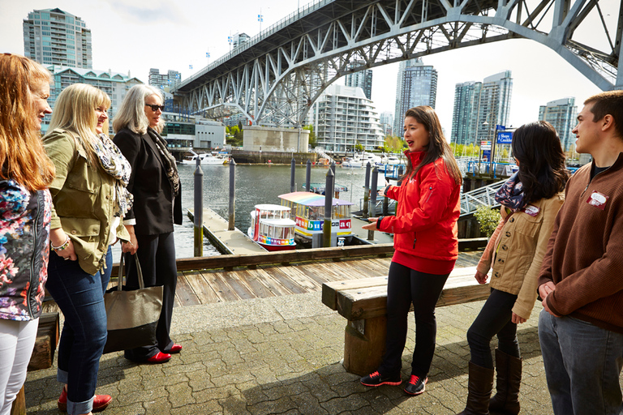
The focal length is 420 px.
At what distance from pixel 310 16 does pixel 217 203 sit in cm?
1790

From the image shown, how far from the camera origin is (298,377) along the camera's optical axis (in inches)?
104

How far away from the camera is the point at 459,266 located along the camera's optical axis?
5.86 metres

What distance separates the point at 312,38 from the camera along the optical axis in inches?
1452

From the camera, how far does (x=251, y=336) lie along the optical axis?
126 inches

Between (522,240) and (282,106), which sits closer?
(522,240)

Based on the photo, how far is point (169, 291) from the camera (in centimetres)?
289

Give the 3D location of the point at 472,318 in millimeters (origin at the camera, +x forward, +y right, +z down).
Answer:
(3844, 1490, 1025)

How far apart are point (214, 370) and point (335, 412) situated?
0.85 metres

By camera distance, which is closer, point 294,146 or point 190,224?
point 190,224

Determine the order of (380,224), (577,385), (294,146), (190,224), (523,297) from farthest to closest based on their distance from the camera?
(294,146) → (190,224) → (380,224) → (523,297) → (577,385)

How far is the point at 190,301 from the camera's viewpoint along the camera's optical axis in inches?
157

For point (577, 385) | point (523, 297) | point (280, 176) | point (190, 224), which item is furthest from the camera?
point (280, 176)

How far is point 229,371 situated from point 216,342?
1.49 feet

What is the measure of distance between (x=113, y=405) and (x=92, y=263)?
92 cm

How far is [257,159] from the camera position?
55500 millimetres

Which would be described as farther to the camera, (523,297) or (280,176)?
(280,176)

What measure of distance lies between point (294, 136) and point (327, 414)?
179 feet

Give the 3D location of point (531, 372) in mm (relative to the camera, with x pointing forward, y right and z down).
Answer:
(2820, 1496, 1121)

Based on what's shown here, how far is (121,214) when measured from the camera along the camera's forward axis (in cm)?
222

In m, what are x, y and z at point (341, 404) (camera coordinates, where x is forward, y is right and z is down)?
(2.36, 0.17, 1.12)

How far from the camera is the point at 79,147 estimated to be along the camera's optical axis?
1.94 m

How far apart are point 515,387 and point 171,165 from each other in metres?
2.49
